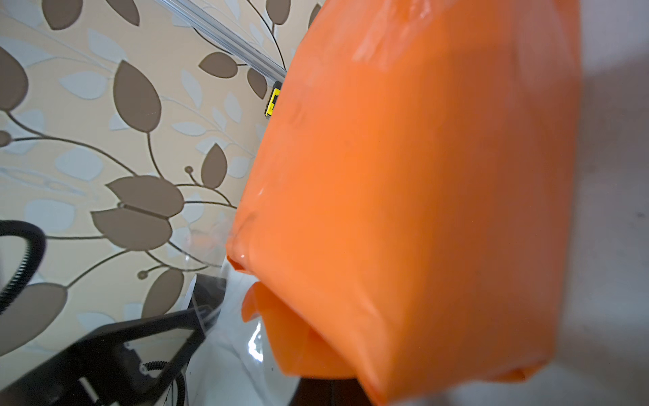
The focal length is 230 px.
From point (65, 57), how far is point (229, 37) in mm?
343

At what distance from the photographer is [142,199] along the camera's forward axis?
505mm

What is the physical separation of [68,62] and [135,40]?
13.4 cm

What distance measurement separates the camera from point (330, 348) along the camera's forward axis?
2.92 inches

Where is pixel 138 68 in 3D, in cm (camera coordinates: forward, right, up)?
(52.8, -44.6, 28.2)

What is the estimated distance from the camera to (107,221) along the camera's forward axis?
47.0cm

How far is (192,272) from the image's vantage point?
54.3cm

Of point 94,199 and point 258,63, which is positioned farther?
point 258,63

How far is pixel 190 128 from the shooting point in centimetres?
57.6

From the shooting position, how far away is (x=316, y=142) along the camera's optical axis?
0.237 ft

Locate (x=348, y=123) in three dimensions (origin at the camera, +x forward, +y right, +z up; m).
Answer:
(0.062, 0.005, 0.019)

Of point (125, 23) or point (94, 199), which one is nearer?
point (94, 199)

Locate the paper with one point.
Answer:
(422, 193)

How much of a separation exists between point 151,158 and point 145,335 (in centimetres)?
47.4

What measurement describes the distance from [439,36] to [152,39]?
2.459ft

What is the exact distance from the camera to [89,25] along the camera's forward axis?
0.487 metres

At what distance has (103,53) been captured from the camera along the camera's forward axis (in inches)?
19.50

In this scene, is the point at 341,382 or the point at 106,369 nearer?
the point at 341,382
